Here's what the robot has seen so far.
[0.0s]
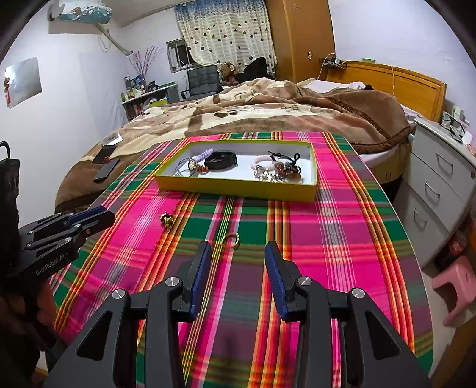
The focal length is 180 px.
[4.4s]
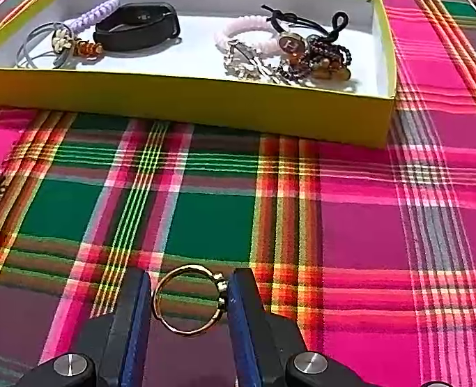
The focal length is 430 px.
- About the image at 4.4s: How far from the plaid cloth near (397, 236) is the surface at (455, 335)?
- 2.1 inches.
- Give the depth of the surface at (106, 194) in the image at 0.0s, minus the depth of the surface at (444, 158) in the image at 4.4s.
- 5.4 inches.
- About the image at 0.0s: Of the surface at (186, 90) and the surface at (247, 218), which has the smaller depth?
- The surface at (247, 218).
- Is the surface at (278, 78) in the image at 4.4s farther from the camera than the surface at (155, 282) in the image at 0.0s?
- Yes.
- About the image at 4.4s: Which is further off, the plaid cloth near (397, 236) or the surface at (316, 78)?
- The surface at (316, 78).
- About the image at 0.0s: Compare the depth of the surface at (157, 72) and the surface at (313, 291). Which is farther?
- The surface at (157, 72).
